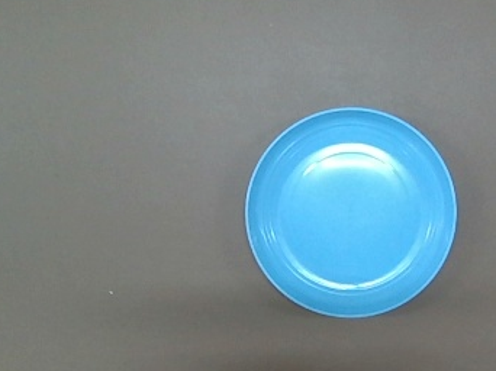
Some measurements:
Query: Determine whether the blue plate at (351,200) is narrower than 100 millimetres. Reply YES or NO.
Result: NO
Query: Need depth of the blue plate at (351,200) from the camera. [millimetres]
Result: 543
